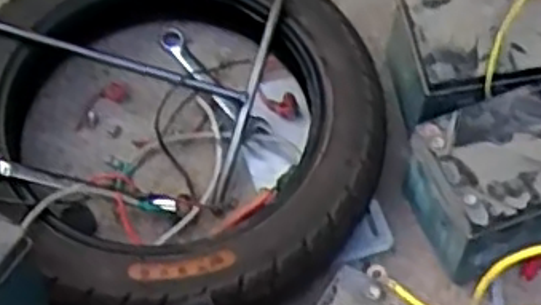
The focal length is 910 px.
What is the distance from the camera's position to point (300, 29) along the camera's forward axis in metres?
0.780

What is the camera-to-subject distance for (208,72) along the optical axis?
0.831 metres

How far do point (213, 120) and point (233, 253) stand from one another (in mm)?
161

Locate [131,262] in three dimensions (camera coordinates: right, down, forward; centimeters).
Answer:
(-10.3, 8.2, 67.0)

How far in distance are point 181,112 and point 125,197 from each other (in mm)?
111

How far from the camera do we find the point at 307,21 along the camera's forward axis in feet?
2.573

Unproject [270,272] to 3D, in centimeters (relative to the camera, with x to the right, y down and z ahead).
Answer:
(0.0, 8.8, 66.7)

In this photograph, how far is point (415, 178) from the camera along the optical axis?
727 millimetres

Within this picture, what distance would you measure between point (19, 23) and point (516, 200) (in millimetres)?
450

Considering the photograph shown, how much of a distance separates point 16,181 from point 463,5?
1.271 feet

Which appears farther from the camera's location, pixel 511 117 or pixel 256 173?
pixel 256 173

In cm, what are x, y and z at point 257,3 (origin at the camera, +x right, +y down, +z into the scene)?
(-1.2, -13.2, 81.0)

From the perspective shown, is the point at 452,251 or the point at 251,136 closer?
the point at 452,251

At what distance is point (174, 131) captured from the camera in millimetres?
805

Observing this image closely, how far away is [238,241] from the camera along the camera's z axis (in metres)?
0.683

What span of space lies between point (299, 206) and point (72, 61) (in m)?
0.290

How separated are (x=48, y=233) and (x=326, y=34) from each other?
287 mm

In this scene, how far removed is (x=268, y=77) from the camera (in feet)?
2.728

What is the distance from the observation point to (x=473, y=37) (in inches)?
29.03

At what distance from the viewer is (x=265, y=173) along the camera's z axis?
0.784m
